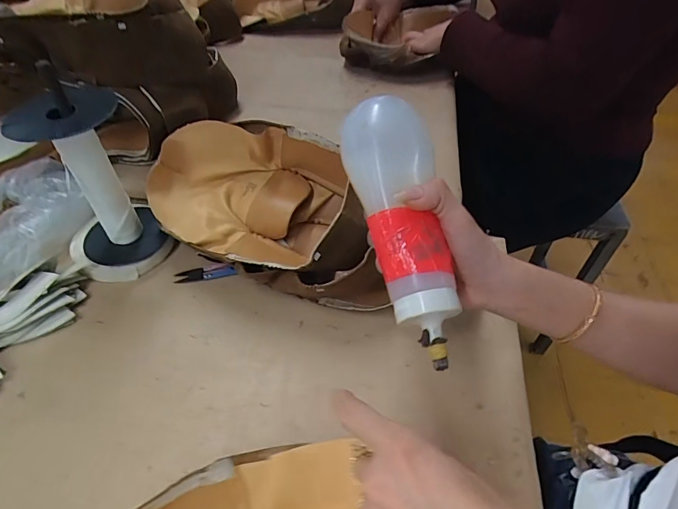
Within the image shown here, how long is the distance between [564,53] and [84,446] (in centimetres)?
73.1

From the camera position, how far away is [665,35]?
560mm

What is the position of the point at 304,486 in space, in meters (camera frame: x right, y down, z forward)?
(-0.024, 0.165, 0.303)

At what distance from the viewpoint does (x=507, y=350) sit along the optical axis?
1.323 ft

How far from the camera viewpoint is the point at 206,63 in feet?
1.981

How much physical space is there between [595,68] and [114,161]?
680 mm

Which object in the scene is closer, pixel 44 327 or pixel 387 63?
pixel 44 327

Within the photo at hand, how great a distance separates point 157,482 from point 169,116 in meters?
0.427

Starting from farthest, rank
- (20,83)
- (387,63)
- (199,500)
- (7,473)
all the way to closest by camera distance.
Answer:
1. (387,63)
2. (20,83)
3. (7,473)
4. (199,500)

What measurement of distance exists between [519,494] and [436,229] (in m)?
0.219

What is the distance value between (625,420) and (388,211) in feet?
3.606

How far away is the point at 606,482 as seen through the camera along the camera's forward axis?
334 mm

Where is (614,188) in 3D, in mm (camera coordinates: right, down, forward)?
(490, -118, 755)

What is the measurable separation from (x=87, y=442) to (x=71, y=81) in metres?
0.427

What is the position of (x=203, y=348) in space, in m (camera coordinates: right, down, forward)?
(-0.137, 0.095, 0.429)

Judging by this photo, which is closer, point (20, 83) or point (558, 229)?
point (20, 83)

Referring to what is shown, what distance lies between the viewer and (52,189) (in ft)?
1.663

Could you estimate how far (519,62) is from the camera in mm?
616

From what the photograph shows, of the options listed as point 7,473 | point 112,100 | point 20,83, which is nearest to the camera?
point 7,473

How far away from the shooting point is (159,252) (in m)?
0.494

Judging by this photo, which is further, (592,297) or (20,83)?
(20,83)

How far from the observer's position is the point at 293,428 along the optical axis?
1.208 ft

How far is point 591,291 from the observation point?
33.3cm
